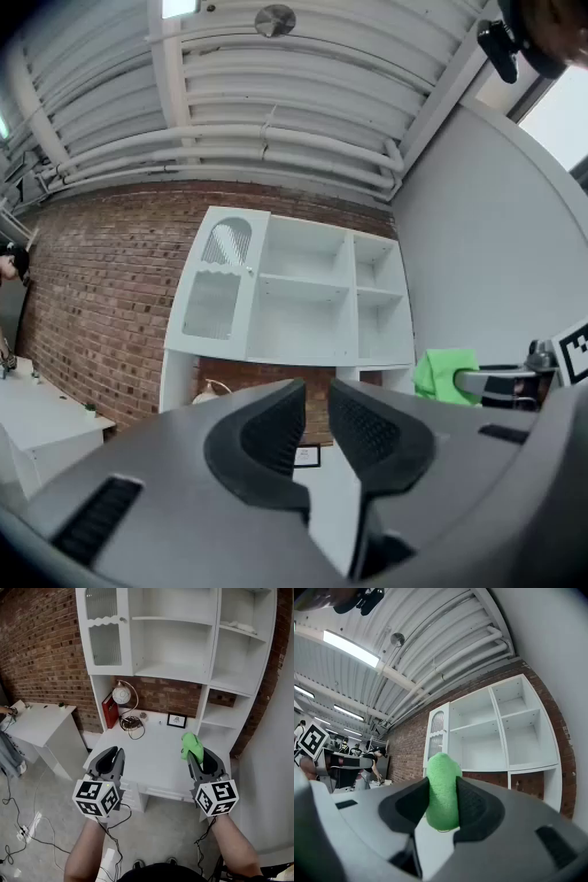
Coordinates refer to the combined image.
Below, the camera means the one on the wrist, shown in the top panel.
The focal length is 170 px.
> For this image, determine the depth of the green cloth at pixel (x=445, y=373). I need it in centimeters. Format: JSON
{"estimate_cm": 16.1}
> Let me know the depth of the surface at (x=280, y=168). I need it in centimeters. Format: JSON
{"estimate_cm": 118.0}
> Give me the range from the camera to the surface at (x=310, y=187). I need it in centimeters. Format: JSON
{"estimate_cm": 134.9}
> is the surface at (x=184, y=392) more distant from the lens than the surface at (x=368, y=239)
Format: JSON
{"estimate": false}
> Compare the surface at (x=455, y=256) with the surface at (x=232, y=406): which one is closer to the camera? Format: JSON
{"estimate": "surface at (x=232, y=406)"}
> Check whether the distance from the camera to the surface at (x=184, y=184) is below 90 centimetres. Format: JSON
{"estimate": false}
